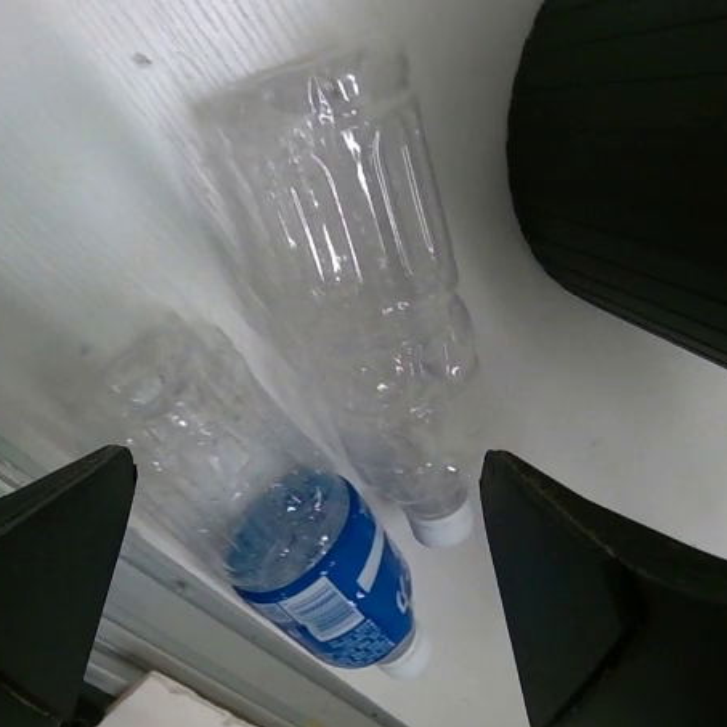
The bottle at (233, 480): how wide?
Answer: Around 7.5 cm.
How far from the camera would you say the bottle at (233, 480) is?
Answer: Around 28.3 cm.
